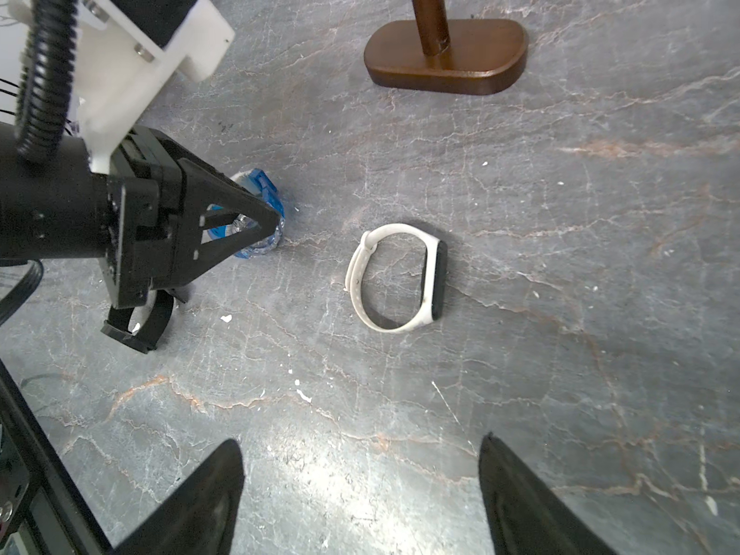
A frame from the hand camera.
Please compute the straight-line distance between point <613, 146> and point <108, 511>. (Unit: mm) ~445 millimetres
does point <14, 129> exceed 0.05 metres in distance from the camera yes
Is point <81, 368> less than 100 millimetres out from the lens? no
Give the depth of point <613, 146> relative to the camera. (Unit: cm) ~18.5 centimetres
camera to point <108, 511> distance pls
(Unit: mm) ~253 millimetres
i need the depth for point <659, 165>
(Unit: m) ~0.174 metres
